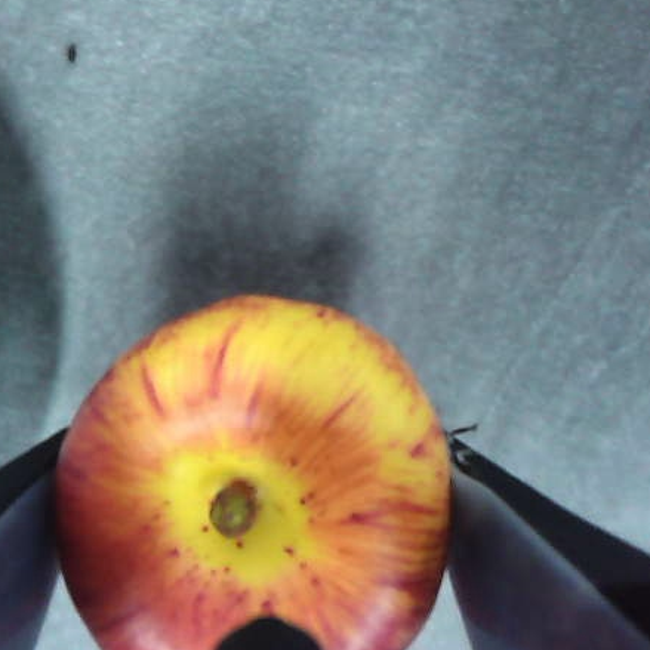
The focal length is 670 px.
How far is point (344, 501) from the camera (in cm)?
9.9
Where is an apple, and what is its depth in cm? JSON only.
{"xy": [253, 470], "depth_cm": 10.0}
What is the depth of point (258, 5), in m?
0.157
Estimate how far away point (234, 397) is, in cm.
10.0
